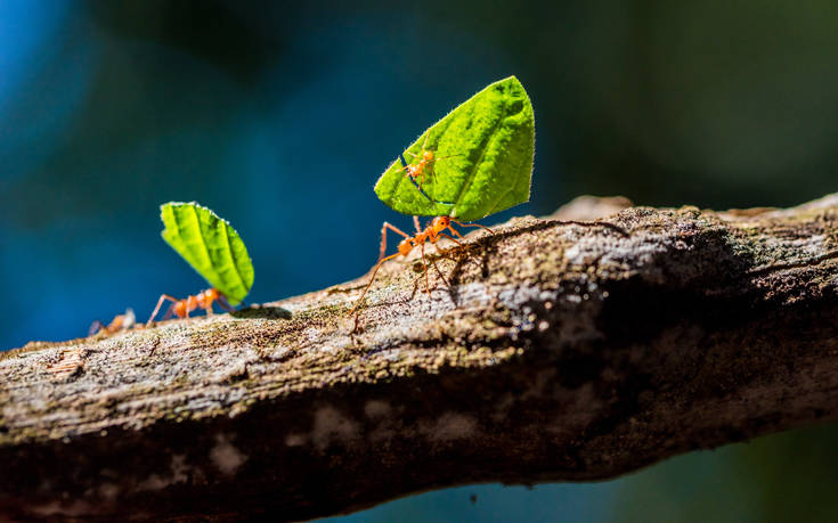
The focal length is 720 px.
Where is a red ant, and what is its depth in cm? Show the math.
Location: (416, 242)
Endpoints: (349, 312), (478, 223)
Size in pixels = sqrt((478 - 349)**2 + (312 - 223)**2) = 157 px
Actual size ~ 1.6 cm
Distance from the camera = focal length * actual size / size in pixels = 720 * 1.6 / 157 = 7.3 cm
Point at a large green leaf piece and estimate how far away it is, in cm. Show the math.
Location: (471, 158)
Endpoints: (400, 212), (531, 111)
Size in pixels = sqrt((531 - 400)**2 + (212 - 111)**2) = 165 px
Actual size ~ 1.7 cm
Distance from the camera = focal length * actual size / size in pixels = 720 * 1.7 / 165 = 7.4 cm
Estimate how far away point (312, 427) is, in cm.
6.1
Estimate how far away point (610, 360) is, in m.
0.060
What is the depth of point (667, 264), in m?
0.062
